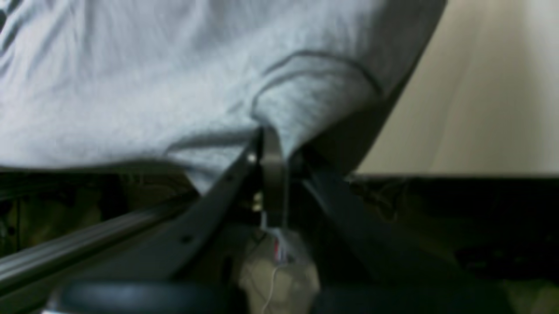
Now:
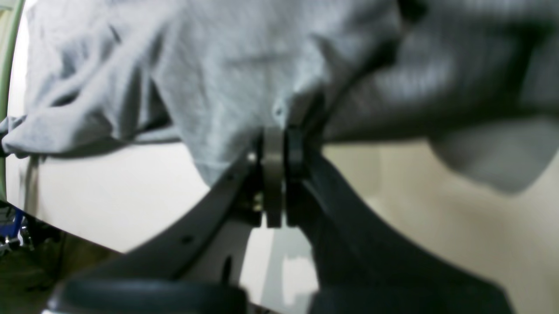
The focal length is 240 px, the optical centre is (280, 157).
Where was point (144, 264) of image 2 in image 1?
on the gripper
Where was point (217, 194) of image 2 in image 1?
on the gripper
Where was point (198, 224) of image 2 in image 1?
on the gripper
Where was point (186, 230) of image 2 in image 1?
on the gripper
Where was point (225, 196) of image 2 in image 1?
on the gripper
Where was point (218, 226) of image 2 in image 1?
on the gripper
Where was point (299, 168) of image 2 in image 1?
on the gripper
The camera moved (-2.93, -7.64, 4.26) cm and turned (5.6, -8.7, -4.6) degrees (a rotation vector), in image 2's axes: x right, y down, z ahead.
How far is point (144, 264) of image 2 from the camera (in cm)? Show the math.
In image 1: it moves with the camera, so can't triangulate
Depth ≈ 5.0 cm
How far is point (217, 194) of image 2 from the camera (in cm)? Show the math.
In image 1: it moves with the camera, so can't triangulate
Depth ≈ 7.6 cm
